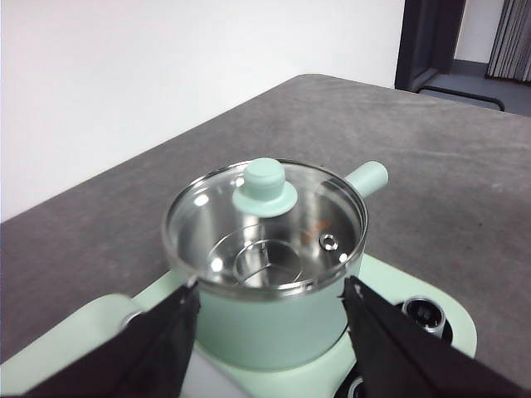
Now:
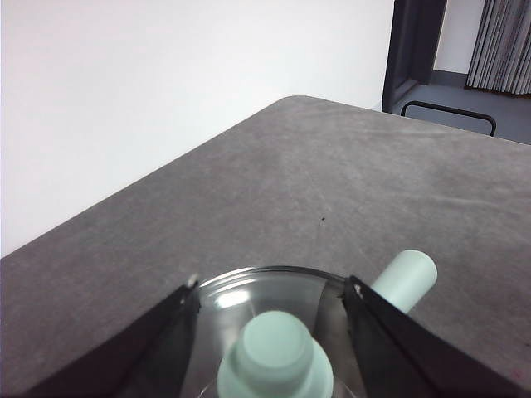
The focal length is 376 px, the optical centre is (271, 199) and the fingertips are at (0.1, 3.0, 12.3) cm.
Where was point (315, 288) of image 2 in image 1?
[298, 174]
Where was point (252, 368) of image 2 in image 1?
[250, 178]
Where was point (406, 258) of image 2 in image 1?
[368, 166]
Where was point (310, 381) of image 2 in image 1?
[283, 194]
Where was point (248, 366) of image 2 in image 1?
[249, 179]
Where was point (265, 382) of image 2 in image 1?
[257, 185]
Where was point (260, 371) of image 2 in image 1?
[255, 178]
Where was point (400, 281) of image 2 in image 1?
[360, 178]
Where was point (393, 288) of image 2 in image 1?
[355, 181]
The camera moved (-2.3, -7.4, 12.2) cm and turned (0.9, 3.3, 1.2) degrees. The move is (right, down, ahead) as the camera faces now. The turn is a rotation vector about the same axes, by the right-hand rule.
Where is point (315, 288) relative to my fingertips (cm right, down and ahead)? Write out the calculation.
In image 1: (298, 174)
Lens distortion: small
Corrected for the turn = (298, 174) rotated by (-0.9, -3.3, -1.2) degrees = (276, 180)
Parallax in y = 180 − 288 = -108 px
Pixels from centre = 180 − 199 = -19 px
Depth = (focal length × move down − pixels from centre × move ahead) ÷ parallax = (376 × (-7.4) − (-19) × 12.2) ÷ (-108) = (-2782.4 − (-231.8)) ÷ (-108) = -2550.6 ÷ (-108) = 23.6 cm
Right of the camera = (x − centre x) × depth ÷ focal length = (315 − 271) × 23.6 ÷ 376 = 2.8 cm
Down from the camera = (y − centre y) × depth ÷ focal length = (288 − 199) × 23.6 ÷ 376 = 5.6 cm
Offset = (right, down, depth) − fingertips = (2.8, 5.6, 23.6) − (0.1, 3.0, 12.3) = (2.7, 2.6, 11.3) cm
Is that point where the fingertips would close? no
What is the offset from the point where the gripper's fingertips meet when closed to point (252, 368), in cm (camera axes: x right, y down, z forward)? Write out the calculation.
In image 1: (250, 178)
Lens distortion: small
Corrected for the turn = (250, 178) rotated by (-0.9, -3.3, -1.2) degrees = (228, 185)
Parallax in y = 185 − 368 = -183 px
Pixels from centre = 185 − 199 = -14 px
Depth = (focal length × move down − pixels from centre × move ahead) ÷ parallax = (376 × (-7.4) − (-14) × 12.2) ÷ (-183) = (-2782.4 − (-170.8)) ÷ (-183) = -2611.6 ÷ (-183) = 14.3 cm
Right of the camera = (x − centre x) × depth ÷ focal length = (252 − 271) × 14.3 ÷ 376 = -0.7 cm
Down from the camera = (y − centre y) × depth ÷ focal length = (368 − 199) × 14.3 ÷ 376 = 6.4 cm
Offset = (right, down, depth) − fingertips = (-0.7, 6.4, 14.3) − (0.1, 3.0, 12.3) = (-0.8, 3.4, 2.0) cm
Is that point where the fingertips would close? no
